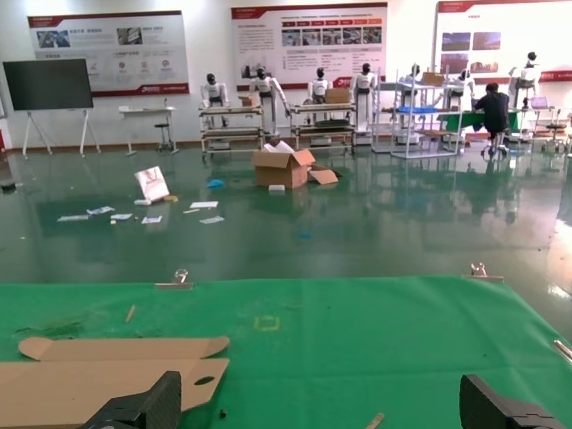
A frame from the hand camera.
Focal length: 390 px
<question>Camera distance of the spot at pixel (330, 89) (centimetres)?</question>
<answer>about 676 centimeters</answer>
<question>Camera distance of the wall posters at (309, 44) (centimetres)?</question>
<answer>about 668 centimeters</answer>
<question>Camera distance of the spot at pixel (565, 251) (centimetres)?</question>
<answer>about 294 centimeters</answer>
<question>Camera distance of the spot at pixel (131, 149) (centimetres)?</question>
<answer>about 702 centimeters</answer>
